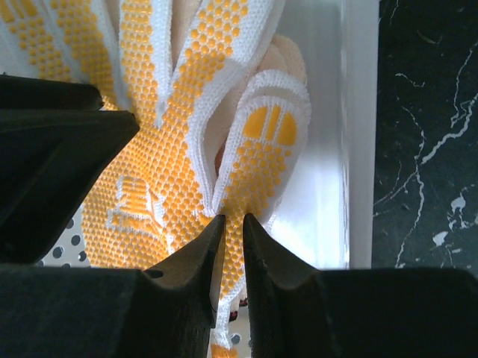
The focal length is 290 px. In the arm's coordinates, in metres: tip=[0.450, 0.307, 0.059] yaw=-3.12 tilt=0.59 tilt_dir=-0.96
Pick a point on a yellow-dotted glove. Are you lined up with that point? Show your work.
Yellow-dotted glove: pixel (211, 85)
Going straight down, the gripper lands at: (234, 220)
Error right in the image ≈ -0.009 m
Error up in the image ≈ 0.066 m
Image right, in the arm's axes = (cos(yaw), sin(yaw)) = (cos(-3.12), sin(-3.12)) = (-1.000, -0.022)
Image up, in the arm's axes = (-sin(yaw), cos(yaw)) = (0.022, -1.000)
Move = error right × image right + error up × image up = -0.009 × (-1.000, -0.022) + 0.066 × (0.022, -1.000) = (0.010, -0.066) m
New position = tip + move = (0.450, 0.307) + (0.010, -0.066) = (0.460, 0.241) m
Distance to move = √(0.010² + (-0.066)²) = 0.067 m
Lined up (within 0.02 m)? 0.067 ≥ 0.02, so no
